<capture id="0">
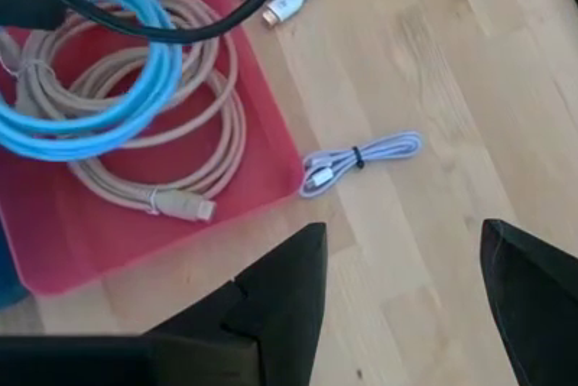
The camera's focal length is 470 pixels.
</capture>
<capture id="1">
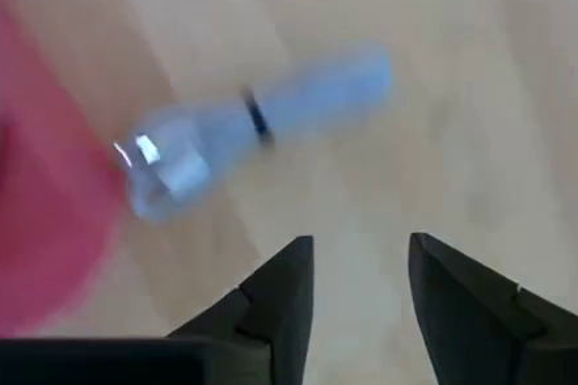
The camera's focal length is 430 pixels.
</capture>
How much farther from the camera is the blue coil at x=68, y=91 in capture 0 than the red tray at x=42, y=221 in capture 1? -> 0.173 meters
